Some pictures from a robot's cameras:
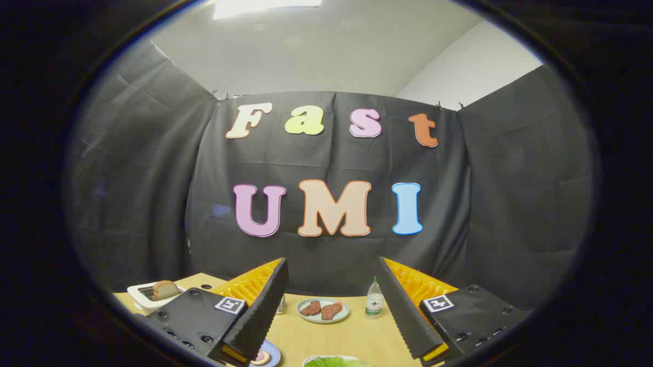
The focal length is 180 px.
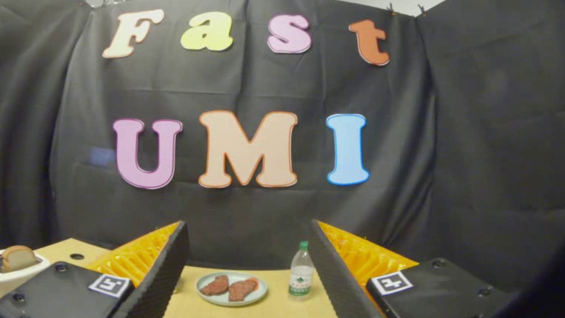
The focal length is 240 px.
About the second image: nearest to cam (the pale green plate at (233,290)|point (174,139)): The pale green plate at (233,290).
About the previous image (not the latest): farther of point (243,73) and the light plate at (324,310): Point (243,73).
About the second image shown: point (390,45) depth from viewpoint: 90 centimeters.
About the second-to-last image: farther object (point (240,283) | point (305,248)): Point (305,248).
